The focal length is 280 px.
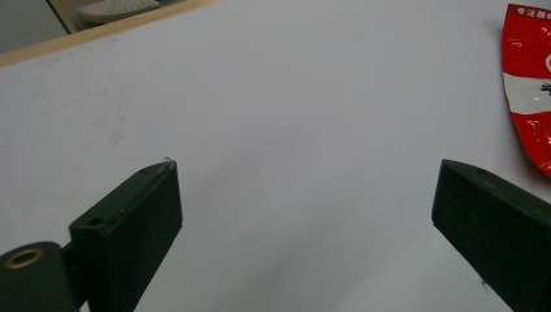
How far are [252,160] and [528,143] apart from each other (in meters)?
0.184

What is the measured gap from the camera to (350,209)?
0.569 ft

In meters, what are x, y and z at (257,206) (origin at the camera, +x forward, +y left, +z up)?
(0.179, 0.011, -0.032)

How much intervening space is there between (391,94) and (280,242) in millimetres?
160

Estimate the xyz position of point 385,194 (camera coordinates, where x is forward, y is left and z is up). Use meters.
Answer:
(0.179, -0.070, -0.024)

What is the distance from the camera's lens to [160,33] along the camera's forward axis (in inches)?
13.01

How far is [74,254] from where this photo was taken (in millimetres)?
61

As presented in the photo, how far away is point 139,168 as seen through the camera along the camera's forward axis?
203 millimetres

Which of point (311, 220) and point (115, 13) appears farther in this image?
point (115, 13)

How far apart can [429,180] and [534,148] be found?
0.069 meters

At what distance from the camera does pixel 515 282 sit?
0.213ft

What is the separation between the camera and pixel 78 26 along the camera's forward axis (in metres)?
1.324

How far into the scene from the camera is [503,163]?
0.618ft

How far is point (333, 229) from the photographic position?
16.6cm

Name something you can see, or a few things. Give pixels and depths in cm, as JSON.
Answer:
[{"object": "red snack bag", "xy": [530, 83], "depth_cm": 23.2}]

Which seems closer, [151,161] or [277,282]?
[277,282]

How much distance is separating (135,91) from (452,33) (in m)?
0.327

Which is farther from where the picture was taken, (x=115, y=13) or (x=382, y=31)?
(x=115, y=13)
